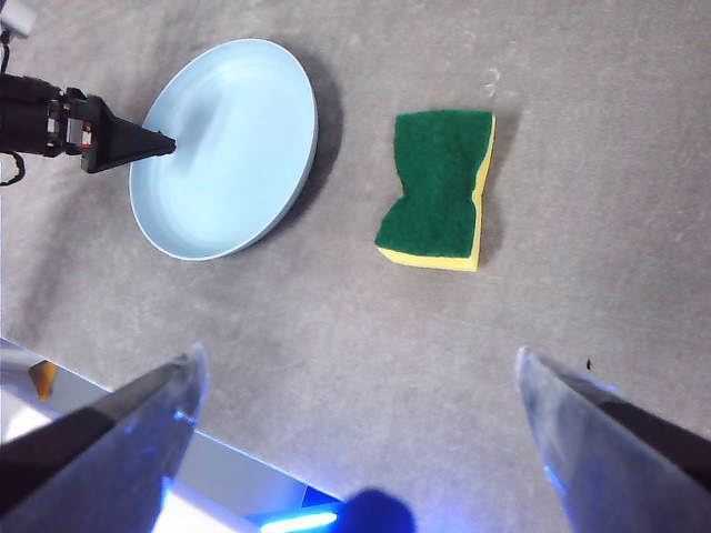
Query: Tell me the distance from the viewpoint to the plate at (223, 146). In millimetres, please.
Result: 453 millimetres.
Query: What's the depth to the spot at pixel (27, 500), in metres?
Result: 0.067 metres.
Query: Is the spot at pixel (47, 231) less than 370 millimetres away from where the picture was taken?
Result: Nope.
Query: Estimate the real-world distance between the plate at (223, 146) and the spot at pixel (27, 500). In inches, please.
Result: 16.5 inches.
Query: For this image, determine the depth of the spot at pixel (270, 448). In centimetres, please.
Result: 37.3 centimetres.
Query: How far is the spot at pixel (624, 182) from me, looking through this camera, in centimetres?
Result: 30.5 centimetres.
